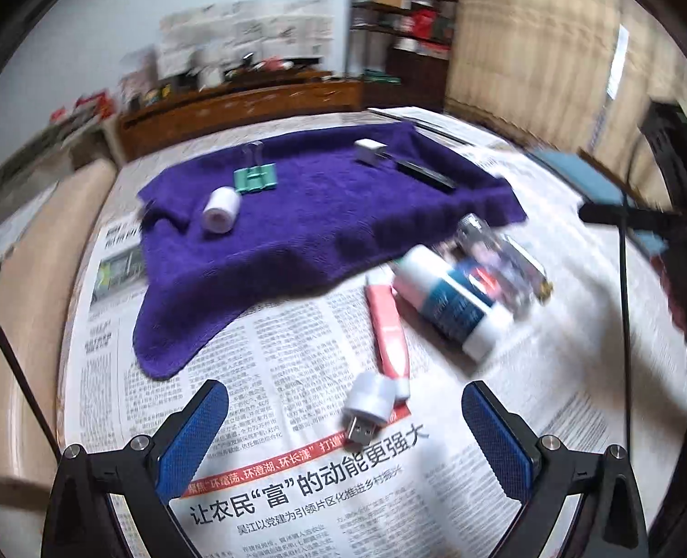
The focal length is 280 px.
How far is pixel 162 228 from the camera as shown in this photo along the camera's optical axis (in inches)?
7.15

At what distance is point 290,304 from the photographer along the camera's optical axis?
0.18 m

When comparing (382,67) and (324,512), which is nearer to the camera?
(324,512)

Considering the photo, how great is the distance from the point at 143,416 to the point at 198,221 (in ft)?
0.59

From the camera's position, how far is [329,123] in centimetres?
47.3

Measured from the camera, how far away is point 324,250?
17.7 centimetres

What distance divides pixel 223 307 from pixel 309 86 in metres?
2.17

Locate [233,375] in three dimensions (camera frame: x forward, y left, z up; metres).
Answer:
(0.145, 0.063, -0.054)

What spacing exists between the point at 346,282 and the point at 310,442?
0.11 m

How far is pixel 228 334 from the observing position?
16.3 cm

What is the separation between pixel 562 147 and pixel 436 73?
1.37 metres

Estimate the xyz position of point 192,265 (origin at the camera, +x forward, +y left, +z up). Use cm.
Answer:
(16.3, 9.7, 1.0)

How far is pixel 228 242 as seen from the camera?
0.715 feet

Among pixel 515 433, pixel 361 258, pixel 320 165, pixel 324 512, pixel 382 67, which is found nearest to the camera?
pixel 515 433

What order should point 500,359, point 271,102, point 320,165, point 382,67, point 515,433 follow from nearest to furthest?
point 515,433
point 500,359
point 320,165
point 271,102
point 382,67

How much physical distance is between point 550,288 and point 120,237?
1.408ft

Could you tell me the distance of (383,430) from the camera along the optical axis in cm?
12.9

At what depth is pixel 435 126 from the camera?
505 mm

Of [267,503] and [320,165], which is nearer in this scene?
[267,503]

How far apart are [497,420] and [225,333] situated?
0.15 m

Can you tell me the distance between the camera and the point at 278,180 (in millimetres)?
289

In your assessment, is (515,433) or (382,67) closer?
(515,433)

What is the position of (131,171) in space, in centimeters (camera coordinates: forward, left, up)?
(36.7, 37.2, 20.1)
